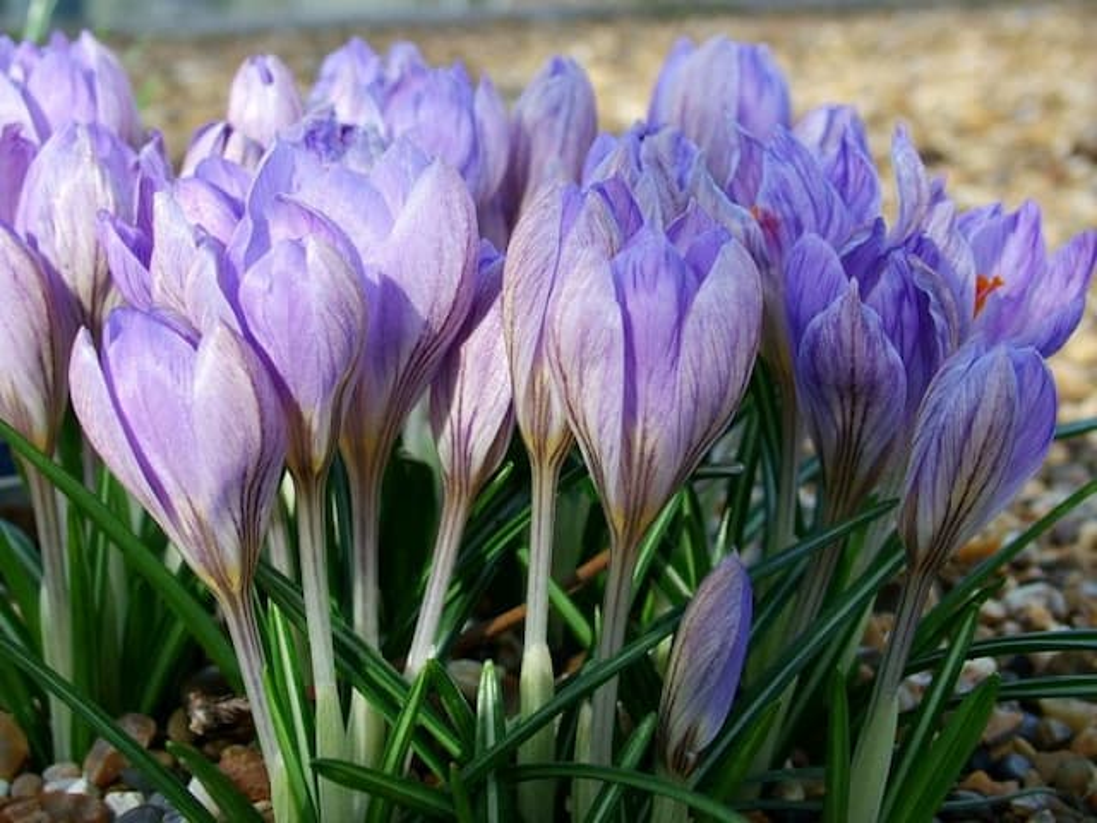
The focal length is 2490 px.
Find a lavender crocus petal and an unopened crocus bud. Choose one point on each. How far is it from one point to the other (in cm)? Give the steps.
Lavender crocus petal: at (530, 318), depth ≈ 28.0 cm
Unopened crocus bud: at (187, 436), depth ≈ 27.4 cm
Offset in the image plane ≈ 4.0 cm
Depth offset = 28.0 − 27.4 = 0.6 cm
Total distance = √(offset in the image plane² + depth offset²) = √(4.0² + 0.6²) = 4.0 cm
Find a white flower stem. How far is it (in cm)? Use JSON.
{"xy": [53, 606], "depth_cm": 33.1}
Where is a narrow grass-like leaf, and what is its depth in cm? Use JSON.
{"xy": [799, 657], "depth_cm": 30.8}
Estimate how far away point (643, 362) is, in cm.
27.4
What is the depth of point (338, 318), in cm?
27.3
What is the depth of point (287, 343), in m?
0.274
